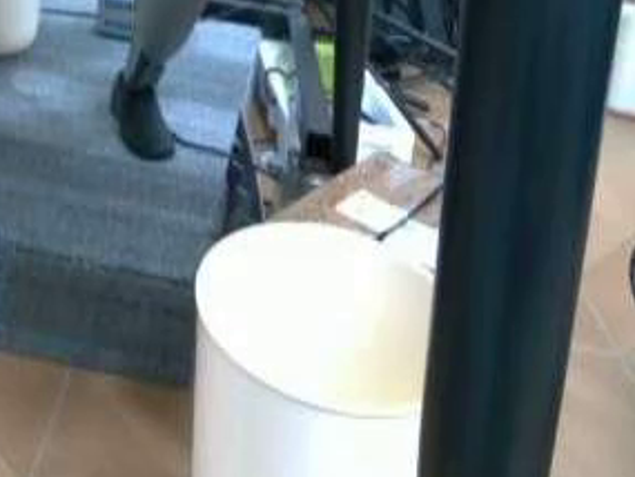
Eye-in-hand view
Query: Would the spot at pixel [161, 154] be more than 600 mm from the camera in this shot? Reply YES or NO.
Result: YES.
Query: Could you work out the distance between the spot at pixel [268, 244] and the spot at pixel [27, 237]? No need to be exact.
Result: About 371 mm.
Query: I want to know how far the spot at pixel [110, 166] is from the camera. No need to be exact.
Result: About 1050 mm.
